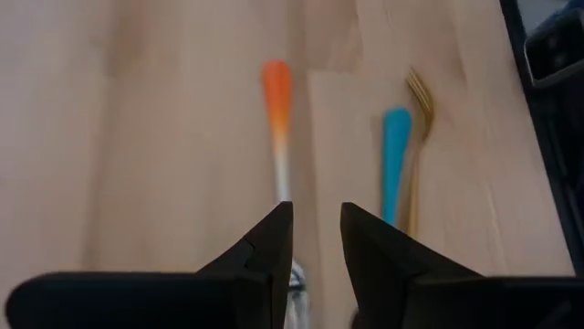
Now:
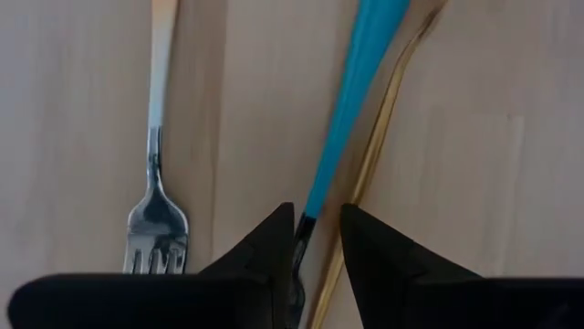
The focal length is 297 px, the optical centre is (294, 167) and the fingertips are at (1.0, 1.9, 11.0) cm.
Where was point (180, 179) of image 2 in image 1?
[299, 247]
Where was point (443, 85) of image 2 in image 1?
[443, 172]
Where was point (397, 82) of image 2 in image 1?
[416, 172]
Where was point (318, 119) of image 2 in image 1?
[376, 202]
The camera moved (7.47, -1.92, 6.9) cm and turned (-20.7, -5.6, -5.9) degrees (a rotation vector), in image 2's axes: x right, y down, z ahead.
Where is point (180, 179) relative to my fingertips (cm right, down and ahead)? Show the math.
In image 1: (299, 247)
Lens distortion: small
Without the rotation = (299, 247) rotated by (20.7, 5.6, 5.9) degrees = (325, 140)
Parallax in x = 325 − 180 = 145 px
Pixels from centre = 325 − 294 = 31 px
Depth = (focal length × move right − pixels from centre × move ahead) ÷ parallax = (297 × 7.47 − 31 × 6.9) ÷ 145 = (2218.59 − 213.9) ÷ 145 = 2004.69 ÷ 145 = 13.8 cm
Right of the camera = (x − centre x) × depth ÷ focal length = (180 − 294) × 13.8 ÷ 297 = -5.3 cm
Down from the camera = (y − centre y) × depth ÷ focal length = (179 − 167) × 13.8 ÷ 297 = 0.6 cm
Offset = (right, down, depth) − fingertips = (-5.3, 0.6, 13.8) − (1.0, 1.9, 11.0) = (-6.3, -1.3, 2.8) cm
Would closing now pinch that exact spot? no
